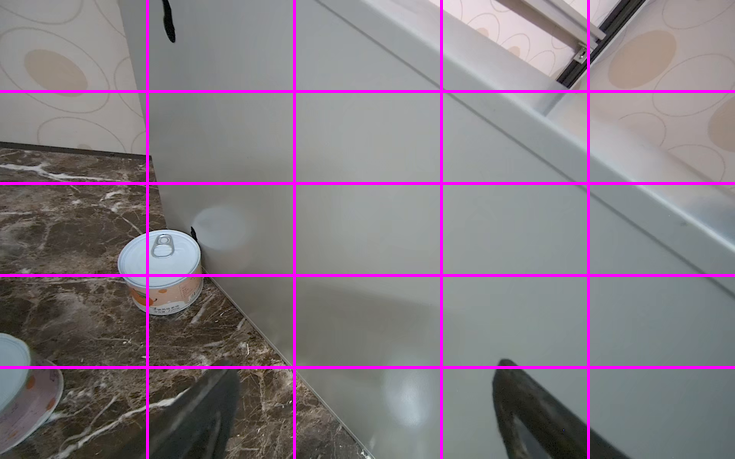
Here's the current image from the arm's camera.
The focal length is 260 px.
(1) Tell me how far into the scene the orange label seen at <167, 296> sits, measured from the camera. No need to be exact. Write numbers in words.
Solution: Eleven inches.
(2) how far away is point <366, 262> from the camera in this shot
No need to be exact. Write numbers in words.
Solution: Seven inches.
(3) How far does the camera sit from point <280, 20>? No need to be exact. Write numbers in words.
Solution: Five inches.
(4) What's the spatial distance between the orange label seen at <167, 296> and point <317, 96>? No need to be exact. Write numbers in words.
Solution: Eleven inches.
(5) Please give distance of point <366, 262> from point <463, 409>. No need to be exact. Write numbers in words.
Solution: Four inches.
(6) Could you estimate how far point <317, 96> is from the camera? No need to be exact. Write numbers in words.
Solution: Five inches.
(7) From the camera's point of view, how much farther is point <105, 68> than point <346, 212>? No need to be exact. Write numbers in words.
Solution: Eight inches.
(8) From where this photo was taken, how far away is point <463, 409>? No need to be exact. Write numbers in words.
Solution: Seven inches.
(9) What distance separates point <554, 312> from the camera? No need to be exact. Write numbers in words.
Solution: Four inches.
